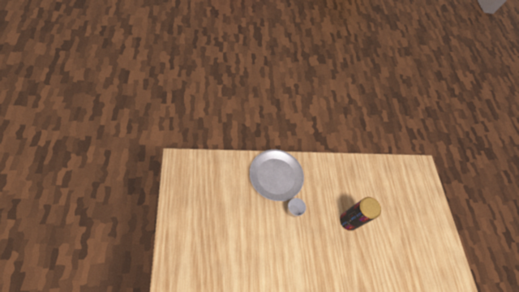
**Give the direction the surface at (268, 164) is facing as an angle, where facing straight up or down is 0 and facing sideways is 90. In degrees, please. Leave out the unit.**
1

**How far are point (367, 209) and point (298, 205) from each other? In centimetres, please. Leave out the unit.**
18.5

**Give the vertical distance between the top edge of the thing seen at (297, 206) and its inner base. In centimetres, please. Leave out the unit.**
3.6

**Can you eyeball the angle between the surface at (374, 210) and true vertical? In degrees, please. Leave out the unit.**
89

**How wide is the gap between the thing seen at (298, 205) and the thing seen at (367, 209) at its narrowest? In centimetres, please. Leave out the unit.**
10.5

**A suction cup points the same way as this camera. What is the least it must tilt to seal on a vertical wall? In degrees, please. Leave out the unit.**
61

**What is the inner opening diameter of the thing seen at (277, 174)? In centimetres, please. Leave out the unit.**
15.1

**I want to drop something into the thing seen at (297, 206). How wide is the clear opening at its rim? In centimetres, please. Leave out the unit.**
4.4

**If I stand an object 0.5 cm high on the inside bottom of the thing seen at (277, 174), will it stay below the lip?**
yes

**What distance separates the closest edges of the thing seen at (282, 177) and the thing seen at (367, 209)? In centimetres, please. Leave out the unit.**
12.7

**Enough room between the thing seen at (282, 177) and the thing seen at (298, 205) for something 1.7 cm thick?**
no

